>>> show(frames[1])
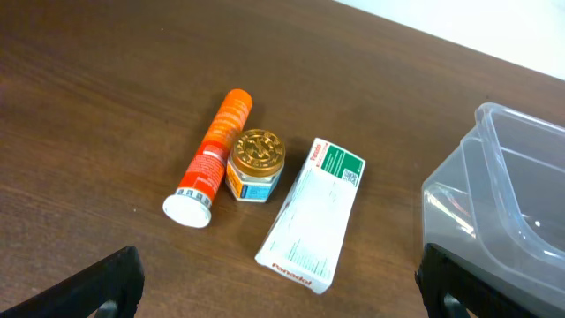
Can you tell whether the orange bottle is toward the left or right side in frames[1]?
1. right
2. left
2
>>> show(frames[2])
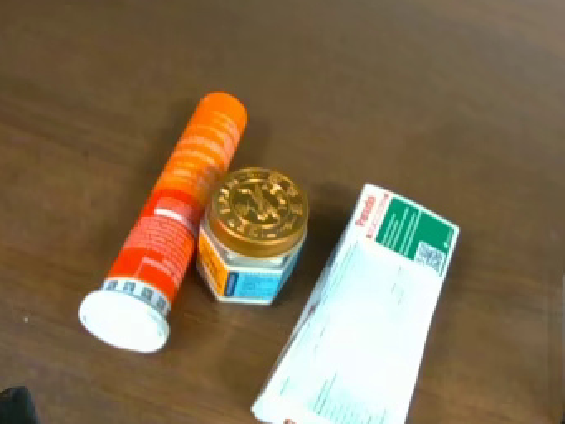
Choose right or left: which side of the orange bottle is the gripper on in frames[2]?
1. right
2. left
1
